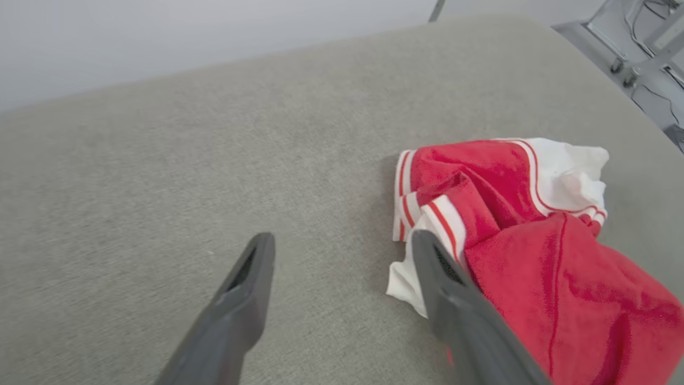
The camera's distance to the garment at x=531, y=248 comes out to 22cm.
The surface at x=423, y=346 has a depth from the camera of 25cm.
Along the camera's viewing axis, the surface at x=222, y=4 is 44cm out.
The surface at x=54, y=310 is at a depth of 21cm.
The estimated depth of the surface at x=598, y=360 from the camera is 20cm.
